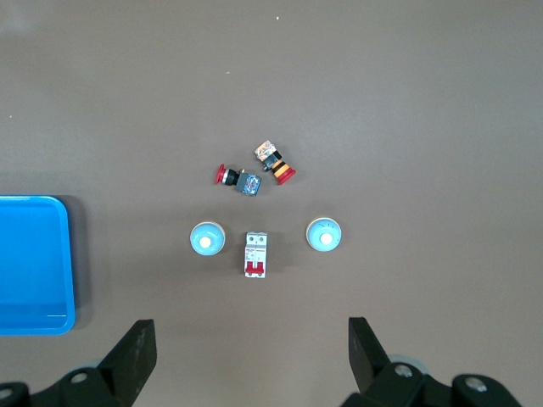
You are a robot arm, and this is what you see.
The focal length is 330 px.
Looking through the camera, the glossy blue dome-shaped bell @ (208,236) is about 58.0 centimetres away.
The real width of the glossy blue dome-shaped bell @ (208,236) is roughly 6.2 centimetres.
